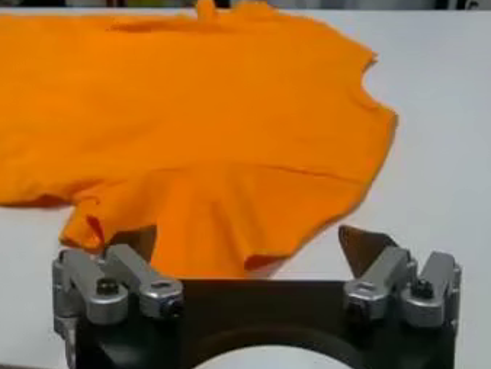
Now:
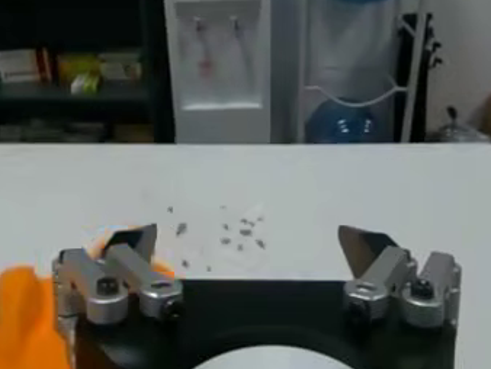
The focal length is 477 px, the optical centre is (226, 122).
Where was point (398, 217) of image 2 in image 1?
[438, 40]
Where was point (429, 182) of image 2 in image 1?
[461, 27]
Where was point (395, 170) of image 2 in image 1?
[436, 22]
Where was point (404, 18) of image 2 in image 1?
out of view
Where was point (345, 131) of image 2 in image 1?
hidden
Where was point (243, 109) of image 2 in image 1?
hidden
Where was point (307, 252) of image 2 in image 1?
[376, 52]
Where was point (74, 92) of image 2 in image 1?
hidden
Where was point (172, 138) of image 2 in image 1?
hidden
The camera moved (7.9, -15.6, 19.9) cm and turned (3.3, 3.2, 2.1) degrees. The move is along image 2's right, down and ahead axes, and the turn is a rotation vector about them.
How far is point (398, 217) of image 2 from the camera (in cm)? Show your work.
In image 1: (438, 40)
Lens distortion: small
With the camera's turn undone = (438, 40) rotated by (-3.3, -3.2, -2.1) degrees = (403, 63)
Disparity in y = 63 − 217 = -154 px
Pixels from centre = 63 − 122 = -59 px
Depth = (focal length × move down − pixels from centre × move ahead) / disparity = (477 × (-15.6) − (-59) × 19.9) / (-154) = (-7441.2 − (-1174.1)) / (-154) = -6267.1 / (-154) = 40.7 cm
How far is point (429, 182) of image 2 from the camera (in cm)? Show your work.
In image 1: (461, 27)
Lens distortion: small
With the camera's turn undone = (461, 27) rotated by (-3.3, -3.2, -2.1) degrees = (424, 50)
Disparity in y = 50 − 182 = -132 px
Pixels from centre = 50 − 122 = -72 px
Depth = (focal length × move down − pixels from centre × move ahead) / disparity = (477 × (-15.6) − (-72) × 19.9) / (-132) = (-7441.2 − (-1432.8)) / (-132) = -6008.4 / (-132) = 45.5 cm
